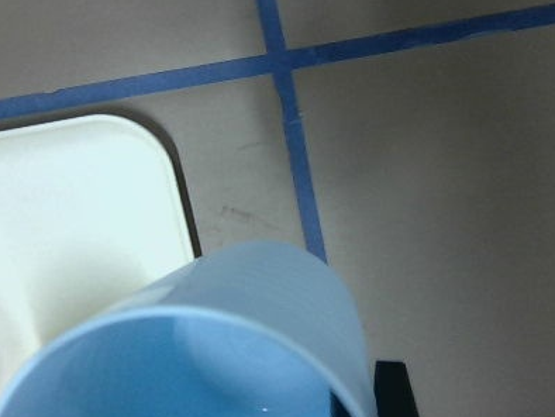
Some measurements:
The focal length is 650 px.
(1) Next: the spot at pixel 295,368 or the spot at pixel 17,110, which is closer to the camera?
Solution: spot at pixel 295,368
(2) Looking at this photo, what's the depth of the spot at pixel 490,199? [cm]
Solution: 34.8
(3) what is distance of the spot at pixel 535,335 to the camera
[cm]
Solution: 37.0
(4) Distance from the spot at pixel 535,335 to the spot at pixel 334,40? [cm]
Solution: 20.3
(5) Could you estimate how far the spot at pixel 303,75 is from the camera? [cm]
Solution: 33.2
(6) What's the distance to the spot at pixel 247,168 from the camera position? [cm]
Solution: 34.8
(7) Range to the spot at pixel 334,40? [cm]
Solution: 32.7
